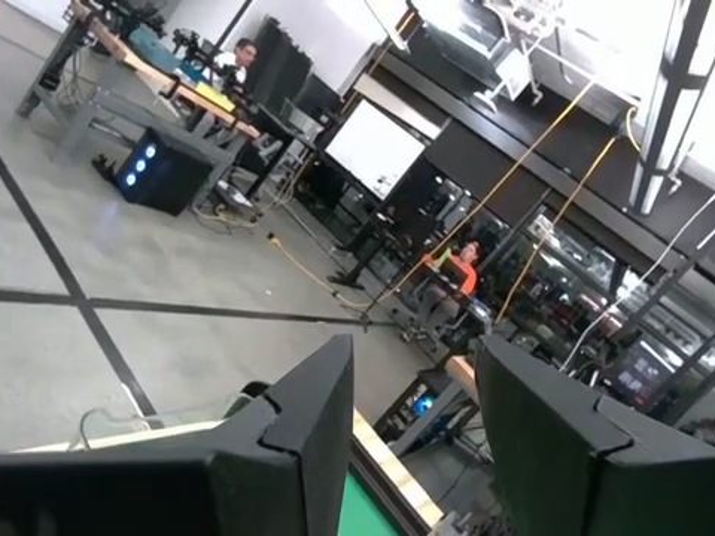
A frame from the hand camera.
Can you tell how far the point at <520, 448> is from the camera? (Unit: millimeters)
81 millimeters

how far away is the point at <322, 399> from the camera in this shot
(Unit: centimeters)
7.3 centimeters

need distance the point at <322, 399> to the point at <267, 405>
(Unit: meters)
0.008 meters

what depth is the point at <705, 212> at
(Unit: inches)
173.0 inches

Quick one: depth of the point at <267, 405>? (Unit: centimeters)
7.1 centimeters

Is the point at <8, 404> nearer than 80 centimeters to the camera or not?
no

